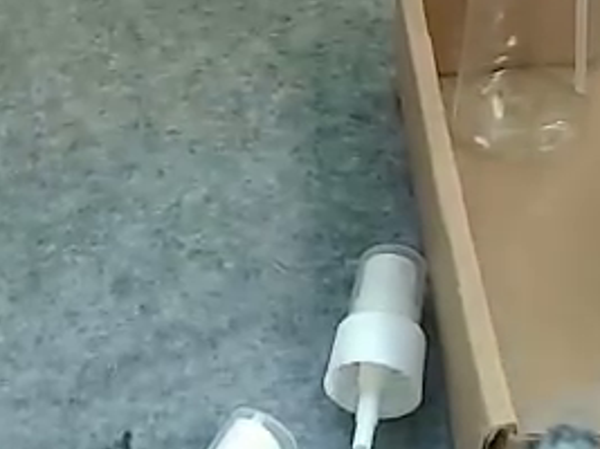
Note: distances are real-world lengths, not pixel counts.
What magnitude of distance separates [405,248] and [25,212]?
0.369 ft

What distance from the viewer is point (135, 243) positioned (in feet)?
0.94

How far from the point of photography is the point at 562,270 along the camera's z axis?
0.28 metres

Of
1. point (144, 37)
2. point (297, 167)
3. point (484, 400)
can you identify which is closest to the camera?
point (484, 400)

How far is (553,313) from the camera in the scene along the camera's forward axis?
0.27 metres

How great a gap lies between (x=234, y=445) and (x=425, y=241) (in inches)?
3.04

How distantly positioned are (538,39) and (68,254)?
14.7 cm

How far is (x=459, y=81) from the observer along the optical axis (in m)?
0.32

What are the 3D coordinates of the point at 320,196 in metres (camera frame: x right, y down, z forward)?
(0.006, -0.008, 0.298)

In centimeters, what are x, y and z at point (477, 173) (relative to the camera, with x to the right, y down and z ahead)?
(4.9, -1.4, 30.0)

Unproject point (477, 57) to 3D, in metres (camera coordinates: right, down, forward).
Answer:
(0.052, -0.049, 0.318)

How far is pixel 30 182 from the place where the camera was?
30.5cm

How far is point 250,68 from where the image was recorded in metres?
0.33

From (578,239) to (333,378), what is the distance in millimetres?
83

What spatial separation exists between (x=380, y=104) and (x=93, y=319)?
4.46 inches

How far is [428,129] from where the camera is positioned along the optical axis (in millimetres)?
257

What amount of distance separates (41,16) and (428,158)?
0.541 ft

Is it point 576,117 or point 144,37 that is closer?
point 576,117

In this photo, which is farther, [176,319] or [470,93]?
[470,93]

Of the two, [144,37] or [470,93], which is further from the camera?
[144,37]

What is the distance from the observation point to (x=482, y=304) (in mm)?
222

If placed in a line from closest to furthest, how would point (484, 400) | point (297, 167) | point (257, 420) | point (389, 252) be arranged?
point (484, 400) → point (257, 420) → point (389, 252) → point (297, 167)

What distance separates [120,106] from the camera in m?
0.32
